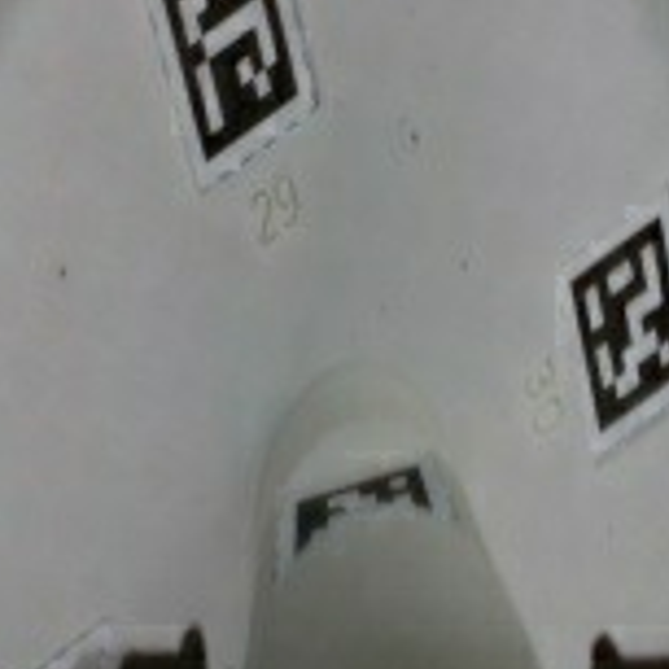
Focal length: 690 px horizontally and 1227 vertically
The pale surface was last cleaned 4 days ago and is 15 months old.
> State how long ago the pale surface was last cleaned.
4 days ago
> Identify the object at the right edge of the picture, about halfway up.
a black-and-white printed marker
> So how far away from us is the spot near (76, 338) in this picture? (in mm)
141 mm.
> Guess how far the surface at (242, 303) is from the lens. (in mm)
143 mm from the camera.
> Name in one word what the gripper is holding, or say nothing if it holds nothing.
nothing
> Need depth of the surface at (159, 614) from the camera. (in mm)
Close to 148 mm.
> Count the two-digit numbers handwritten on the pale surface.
two
